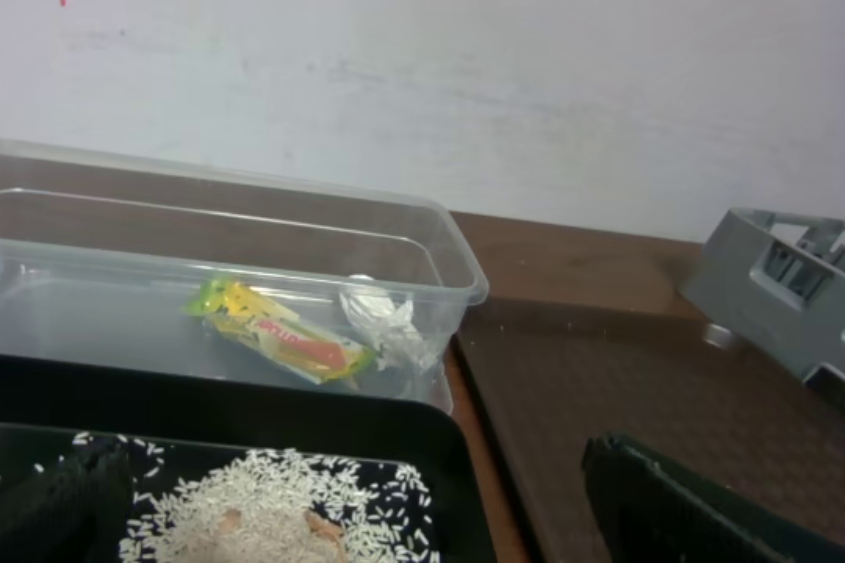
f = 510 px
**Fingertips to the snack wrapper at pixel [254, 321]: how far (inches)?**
7.2 inches.

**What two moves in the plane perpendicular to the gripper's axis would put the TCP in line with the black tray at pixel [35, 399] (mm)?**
Left: 166 millimetres, then down: 99 millimetres.

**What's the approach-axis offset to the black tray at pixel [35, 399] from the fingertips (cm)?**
13.8 centimetres.

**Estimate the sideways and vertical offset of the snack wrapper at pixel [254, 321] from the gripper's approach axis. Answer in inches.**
Left: 2.1 inches, then down: 2.6 inches.

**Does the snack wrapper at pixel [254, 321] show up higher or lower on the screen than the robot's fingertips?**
Higher.

